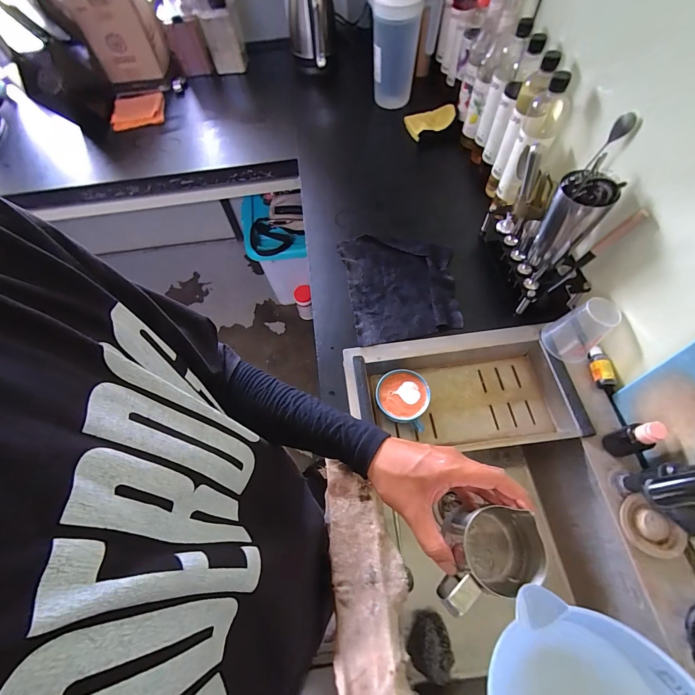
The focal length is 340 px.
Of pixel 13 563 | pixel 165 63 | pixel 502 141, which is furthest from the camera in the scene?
pixel 165 63

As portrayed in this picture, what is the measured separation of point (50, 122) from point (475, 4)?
137.3 centimetres

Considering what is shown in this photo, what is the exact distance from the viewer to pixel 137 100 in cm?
105.0

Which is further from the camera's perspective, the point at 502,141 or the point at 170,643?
the point at 502,141

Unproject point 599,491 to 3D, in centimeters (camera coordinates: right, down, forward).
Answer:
(40.0, 23.0, 53.8)

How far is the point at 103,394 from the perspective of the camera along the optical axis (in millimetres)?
208

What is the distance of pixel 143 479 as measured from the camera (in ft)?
0.678

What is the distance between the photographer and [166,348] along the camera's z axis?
11.76 inches

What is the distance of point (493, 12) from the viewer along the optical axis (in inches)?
29.68

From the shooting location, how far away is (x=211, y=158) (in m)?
0.951

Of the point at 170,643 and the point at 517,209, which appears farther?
the point at 517,209

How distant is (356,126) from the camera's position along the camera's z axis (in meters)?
1.117

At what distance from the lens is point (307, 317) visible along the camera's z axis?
178.1cm

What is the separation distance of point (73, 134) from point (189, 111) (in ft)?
1.609

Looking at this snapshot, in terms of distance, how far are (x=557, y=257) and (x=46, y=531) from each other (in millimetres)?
762

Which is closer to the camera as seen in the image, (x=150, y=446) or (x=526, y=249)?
(x=150, y=446)

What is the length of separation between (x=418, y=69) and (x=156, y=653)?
1382 mm

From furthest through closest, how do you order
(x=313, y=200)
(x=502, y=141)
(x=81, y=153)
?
(x=81, y=153), (x=313, y=200), (x=502, y=141)

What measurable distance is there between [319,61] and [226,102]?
13.02 inches

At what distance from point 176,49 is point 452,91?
0.860 meters

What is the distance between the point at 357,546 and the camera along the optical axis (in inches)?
20.31

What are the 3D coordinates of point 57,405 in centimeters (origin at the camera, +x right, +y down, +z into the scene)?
(-15.4, 3.1, 18.0)

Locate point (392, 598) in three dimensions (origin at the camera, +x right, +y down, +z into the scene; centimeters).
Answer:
(6.4, 35.8, 47.9)
